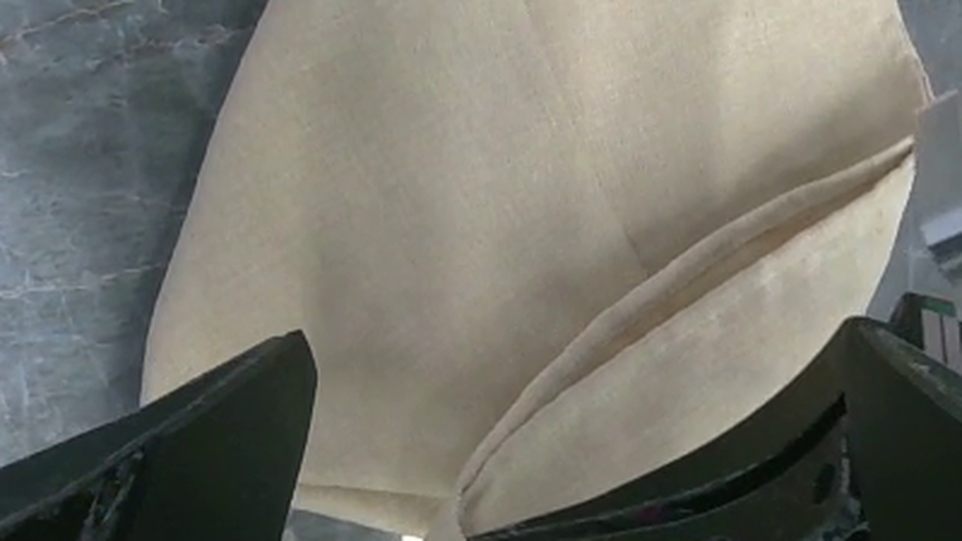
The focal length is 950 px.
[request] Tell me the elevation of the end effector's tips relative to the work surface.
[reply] 0.156 m
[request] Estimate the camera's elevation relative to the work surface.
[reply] 0.286 m
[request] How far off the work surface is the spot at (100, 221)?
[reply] 0.000 m
